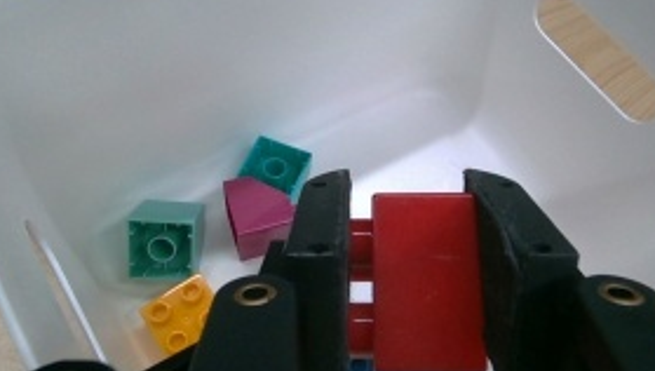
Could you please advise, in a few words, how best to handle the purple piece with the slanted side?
Grip its parallel sides, avoiding the slant.

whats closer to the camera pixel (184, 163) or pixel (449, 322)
pixel (449, 322)

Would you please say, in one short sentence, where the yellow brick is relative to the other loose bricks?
The yellow brick is next to a green brick, on the side nearer the camera.

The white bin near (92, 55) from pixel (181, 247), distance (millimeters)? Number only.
103

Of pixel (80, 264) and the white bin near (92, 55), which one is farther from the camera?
pixel (80, 264)

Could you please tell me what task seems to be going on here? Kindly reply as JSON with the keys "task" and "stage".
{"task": "picking up or placing toy bricks in a bin", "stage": "a brick is held between the gripper's fingers"}

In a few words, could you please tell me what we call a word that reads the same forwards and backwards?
A palindrome.

